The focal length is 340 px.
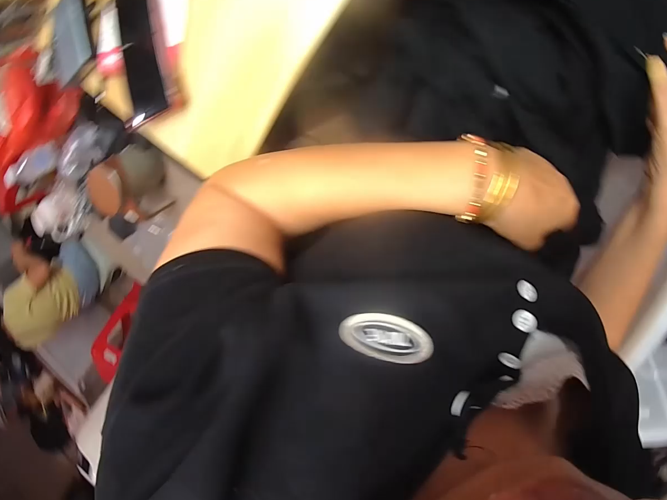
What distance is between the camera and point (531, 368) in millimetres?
160

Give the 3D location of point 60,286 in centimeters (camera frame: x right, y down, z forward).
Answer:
(-119.7, 17.4, 112.9)

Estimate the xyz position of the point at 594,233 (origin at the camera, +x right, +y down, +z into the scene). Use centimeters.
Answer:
(28.4, -1.5, 29.5)

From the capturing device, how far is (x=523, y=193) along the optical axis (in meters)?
0.20

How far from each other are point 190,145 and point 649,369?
849mm

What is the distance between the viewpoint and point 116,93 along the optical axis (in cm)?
31.3

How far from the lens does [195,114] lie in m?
0.31

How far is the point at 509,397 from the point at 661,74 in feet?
0.92

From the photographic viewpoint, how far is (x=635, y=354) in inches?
10.24

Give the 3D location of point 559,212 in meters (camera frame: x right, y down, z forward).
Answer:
(0.167, -0.027, 0.213)

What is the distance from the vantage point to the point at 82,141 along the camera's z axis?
0.49 meters

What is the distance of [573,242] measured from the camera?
0.27 metres

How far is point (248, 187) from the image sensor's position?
9.95 inches

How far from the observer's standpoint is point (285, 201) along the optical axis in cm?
24.3
